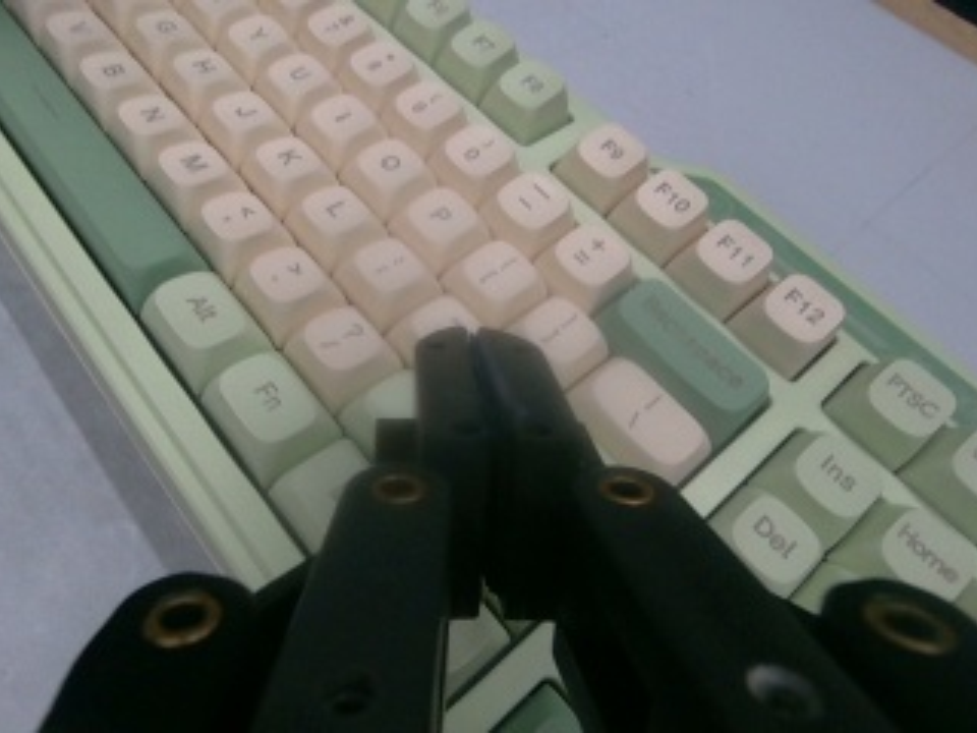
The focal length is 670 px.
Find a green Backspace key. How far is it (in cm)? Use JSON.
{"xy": [685, 364], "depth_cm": 13.4}
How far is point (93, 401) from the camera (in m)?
0.146
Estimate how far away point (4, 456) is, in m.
0.136
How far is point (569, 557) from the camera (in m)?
0.073
